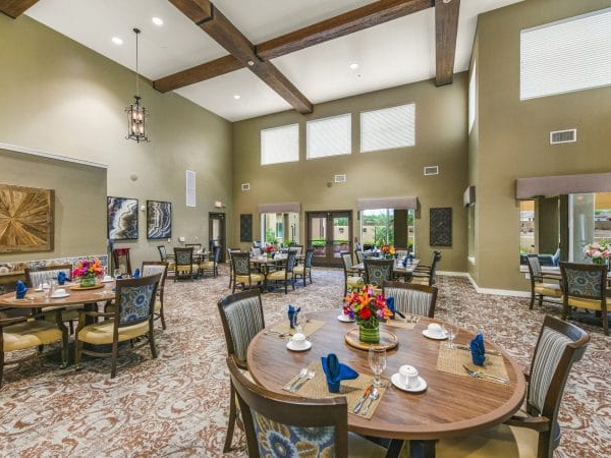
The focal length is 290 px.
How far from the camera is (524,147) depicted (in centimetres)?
616

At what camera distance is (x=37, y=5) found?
5.86 meters

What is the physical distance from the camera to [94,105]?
7378mm

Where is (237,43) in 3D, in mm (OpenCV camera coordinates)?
(-1543, -4214, 6620)

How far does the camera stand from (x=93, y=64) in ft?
24.1

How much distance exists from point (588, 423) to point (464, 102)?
8897mm

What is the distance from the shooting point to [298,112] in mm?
11264

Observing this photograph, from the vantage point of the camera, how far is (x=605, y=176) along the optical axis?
5472mm

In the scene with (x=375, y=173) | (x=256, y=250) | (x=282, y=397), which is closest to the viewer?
(x=282, y=397)

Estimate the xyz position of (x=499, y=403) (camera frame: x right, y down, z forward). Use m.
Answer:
(0.79, 0.72, 1.22)

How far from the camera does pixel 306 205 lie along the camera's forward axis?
36.9ft

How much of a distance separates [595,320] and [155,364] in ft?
20.7

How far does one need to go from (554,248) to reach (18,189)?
10780 millimetres

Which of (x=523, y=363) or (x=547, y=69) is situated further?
(x=547, y=69)

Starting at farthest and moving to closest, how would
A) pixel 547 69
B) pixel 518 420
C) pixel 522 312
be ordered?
pixel 547 69 → pixel 522 312 → pixel 518 420

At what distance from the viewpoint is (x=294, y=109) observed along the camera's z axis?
11.4m

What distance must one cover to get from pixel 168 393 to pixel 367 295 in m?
2.18

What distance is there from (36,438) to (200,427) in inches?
45.8

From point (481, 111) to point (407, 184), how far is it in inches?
133

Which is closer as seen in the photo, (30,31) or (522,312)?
(522,312)

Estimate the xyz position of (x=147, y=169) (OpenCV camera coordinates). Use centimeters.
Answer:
(-486, -182, 887)

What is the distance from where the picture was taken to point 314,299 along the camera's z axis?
20.1 ft

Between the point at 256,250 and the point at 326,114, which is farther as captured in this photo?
the point at 326,114
